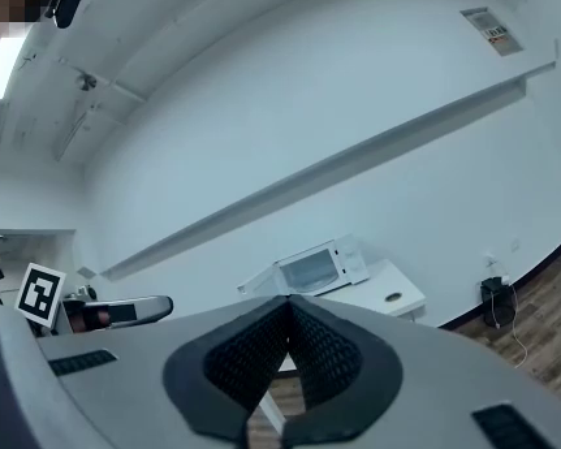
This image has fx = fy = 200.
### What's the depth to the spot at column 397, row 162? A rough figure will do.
113 centimeters

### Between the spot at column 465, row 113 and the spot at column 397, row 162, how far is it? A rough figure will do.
69 centimeters

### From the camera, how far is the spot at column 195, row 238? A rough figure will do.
168 centimeters

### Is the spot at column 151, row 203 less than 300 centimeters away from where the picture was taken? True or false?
true

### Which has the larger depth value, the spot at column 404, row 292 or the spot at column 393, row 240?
the spot at column 393, row 240

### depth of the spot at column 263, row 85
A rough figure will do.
126 centimeters

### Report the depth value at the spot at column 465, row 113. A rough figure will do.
93 centimeters

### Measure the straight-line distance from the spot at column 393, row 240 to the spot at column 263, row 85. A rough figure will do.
145 centimeters

